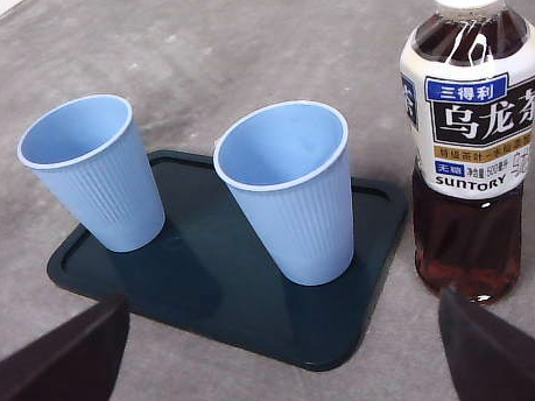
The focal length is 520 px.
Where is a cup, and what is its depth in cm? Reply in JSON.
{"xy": [96, 174], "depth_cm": 36.2}
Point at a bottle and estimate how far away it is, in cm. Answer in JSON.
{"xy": [469, 61], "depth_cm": 21.9}
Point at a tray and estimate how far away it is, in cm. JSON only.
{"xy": [205, 279], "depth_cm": 38.9}
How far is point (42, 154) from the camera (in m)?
0.391
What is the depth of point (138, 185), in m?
0.394
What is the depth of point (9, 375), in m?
0.084
